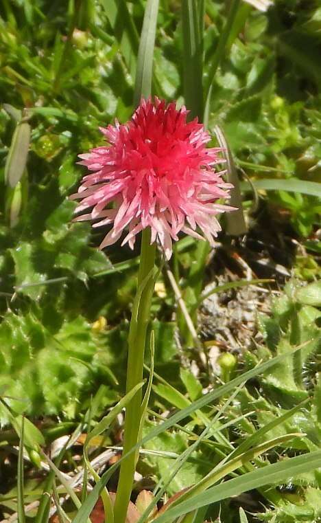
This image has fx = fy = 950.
**Which is further off, the pink floret at pixel <153, 178> or the point at <9, 264>?**
I'd go with the point at <9, 264>.

**How far does the point at <68, 60> lie from the point of view of this shot? (in cm)**
Around 21.3 centimetres.

**Does the narrow green leaf at pixel <232, 466> fall at a range of less than 20 centimetres from the camera?**
Yep

